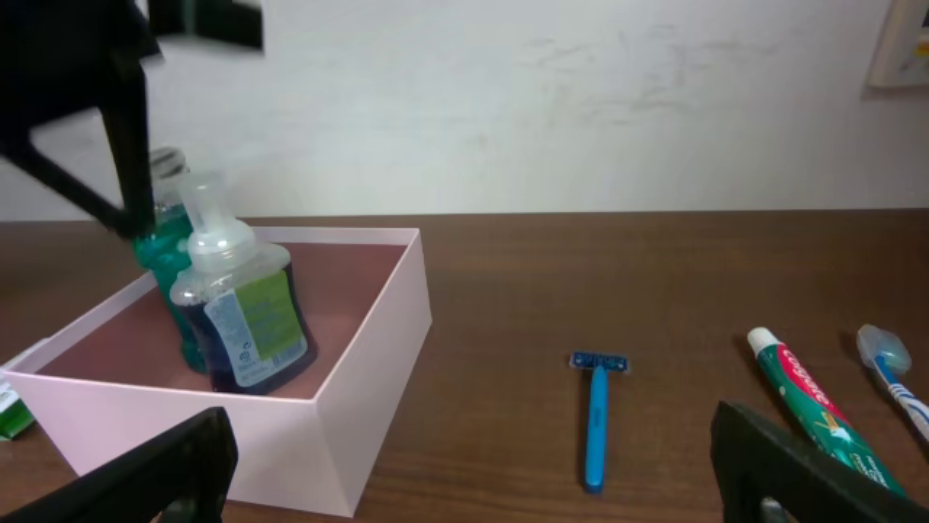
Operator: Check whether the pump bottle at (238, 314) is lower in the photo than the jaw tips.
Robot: no
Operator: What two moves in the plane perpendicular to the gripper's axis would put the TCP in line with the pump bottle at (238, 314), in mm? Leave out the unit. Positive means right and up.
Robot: [-157, -100]
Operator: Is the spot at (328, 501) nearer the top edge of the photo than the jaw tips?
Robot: no
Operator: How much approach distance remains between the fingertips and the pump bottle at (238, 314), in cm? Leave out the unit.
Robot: 21.0
